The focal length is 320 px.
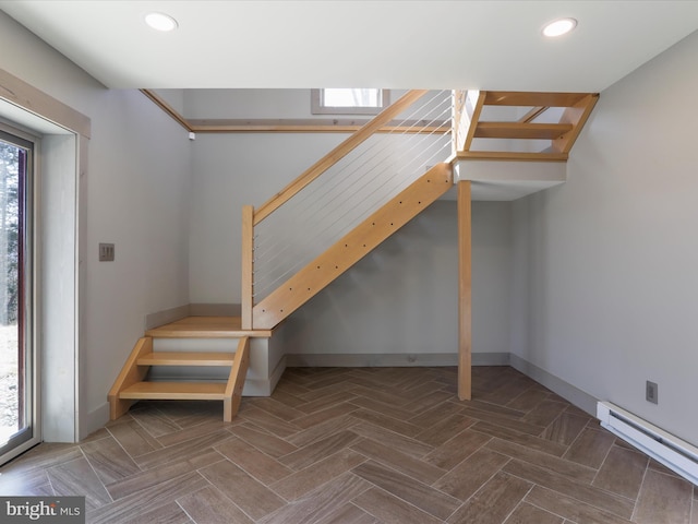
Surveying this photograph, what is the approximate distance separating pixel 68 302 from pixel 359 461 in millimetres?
2034

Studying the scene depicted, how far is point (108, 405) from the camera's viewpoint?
89.4 inches

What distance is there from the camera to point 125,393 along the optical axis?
2.32 m

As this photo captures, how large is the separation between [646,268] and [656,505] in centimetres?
130

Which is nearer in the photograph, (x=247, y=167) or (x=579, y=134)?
(x=579, y=134)

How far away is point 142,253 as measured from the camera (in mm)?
2717

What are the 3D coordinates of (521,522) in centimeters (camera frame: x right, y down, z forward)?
(75, 113, 137)

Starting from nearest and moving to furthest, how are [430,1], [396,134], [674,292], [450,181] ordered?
[430,1], [674,292], [450,181], [396,134]

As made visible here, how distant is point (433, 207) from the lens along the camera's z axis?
3.59 metres

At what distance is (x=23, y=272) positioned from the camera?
75.4 inches

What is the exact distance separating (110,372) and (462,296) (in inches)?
109

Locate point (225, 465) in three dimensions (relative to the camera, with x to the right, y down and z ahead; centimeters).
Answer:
(-69, 114, 177)

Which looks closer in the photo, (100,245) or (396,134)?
(100,245)

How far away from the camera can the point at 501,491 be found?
5.13 feet

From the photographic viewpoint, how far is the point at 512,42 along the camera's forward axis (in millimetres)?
1763

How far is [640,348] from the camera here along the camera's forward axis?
2051mm

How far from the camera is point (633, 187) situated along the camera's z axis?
2.10m

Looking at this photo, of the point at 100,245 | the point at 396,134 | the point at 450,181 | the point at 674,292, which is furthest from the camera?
the point at 396,134

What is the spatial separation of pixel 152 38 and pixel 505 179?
2.65 metres

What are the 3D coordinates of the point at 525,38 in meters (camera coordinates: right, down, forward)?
(0.97, -1.22, 1.73)

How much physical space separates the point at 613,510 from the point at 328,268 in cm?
219

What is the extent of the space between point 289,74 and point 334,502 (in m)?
2.47

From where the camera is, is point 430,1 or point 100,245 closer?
point 430,1
